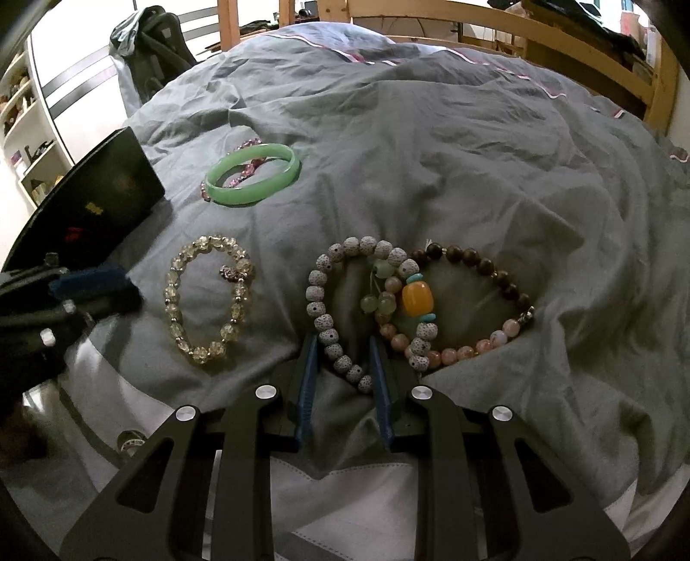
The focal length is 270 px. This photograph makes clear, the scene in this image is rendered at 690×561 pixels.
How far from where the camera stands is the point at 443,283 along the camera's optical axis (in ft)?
0.362

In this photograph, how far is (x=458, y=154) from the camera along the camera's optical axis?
15.1cm

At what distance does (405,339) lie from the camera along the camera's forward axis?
104 millimetres

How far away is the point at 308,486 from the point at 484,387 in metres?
0.069

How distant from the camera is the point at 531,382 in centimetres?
7.0

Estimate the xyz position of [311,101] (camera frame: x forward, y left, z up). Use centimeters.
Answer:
(20.5, 3.1, 16.4)

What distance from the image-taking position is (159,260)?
0.456 ft

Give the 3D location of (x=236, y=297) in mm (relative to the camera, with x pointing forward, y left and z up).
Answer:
(116, 50, -8)

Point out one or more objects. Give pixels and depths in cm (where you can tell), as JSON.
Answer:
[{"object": "white sheet", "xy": [345, 496], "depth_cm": 6.5}, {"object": "brown-and-pink bead bracelet", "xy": [495, 281]}, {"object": "pink bead bracelet", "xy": [248, 166]}, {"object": "wooden bed rail", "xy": [495, 17]}, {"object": "dark bag", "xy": [151, 34]}, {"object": "white-bead bracelet", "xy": [321, 311]}]

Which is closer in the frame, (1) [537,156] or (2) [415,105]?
(1) [537,156]

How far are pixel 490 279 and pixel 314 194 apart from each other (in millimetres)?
101

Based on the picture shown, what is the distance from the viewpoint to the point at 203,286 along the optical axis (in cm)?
12.1

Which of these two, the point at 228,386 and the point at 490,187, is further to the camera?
the point at 490,187

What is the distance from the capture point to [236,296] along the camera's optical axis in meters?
0.116

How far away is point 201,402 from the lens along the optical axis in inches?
3.61

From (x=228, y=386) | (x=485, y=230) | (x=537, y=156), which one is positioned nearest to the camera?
(x=228, y=386)

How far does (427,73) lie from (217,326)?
0.339 m

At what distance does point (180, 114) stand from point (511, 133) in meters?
0.356
